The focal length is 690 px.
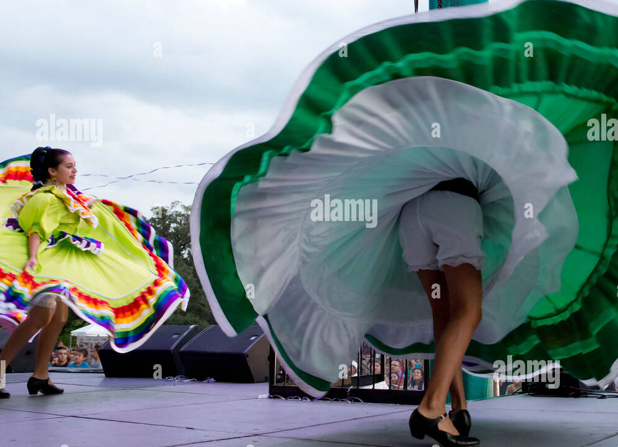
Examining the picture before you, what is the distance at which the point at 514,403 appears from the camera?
3672mm

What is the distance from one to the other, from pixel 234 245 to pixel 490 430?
122 centimetres

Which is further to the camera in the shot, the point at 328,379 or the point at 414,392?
the point at 414,392

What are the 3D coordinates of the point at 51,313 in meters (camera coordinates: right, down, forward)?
(-1.48, 0.52, 4.04)

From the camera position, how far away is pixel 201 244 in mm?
2433

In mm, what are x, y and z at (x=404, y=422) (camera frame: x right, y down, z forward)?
(415, 862, 2959)

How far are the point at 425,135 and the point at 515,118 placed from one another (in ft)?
0.94

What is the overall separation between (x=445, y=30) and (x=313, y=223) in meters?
0.90

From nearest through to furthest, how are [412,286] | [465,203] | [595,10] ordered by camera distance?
[595,10]
[465,203]
[412,286]

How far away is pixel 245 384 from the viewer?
5245 millimetres

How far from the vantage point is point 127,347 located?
167 inches

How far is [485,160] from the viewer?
209 centimetres

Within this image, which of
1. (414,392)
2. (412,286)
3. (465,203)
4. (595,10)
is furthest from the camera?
(414,392)

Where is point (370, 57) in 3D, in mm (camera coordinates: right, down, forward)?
(179, -481, 2017)

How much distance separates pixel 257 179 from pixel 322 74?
505 mm

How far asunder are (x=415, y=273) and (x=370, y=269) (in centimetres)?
20

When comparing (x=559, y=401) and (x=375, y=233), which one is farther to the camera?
(x=559, y=401)

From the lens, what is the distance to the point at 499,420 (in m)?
2.96

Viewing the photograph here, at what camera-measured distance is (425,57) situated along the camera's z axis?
1990mm

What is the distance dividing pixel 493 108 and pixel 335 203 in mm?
744

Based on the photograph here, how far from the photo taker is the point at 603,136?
7.36 ft

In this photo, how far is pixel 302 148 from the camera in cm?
227
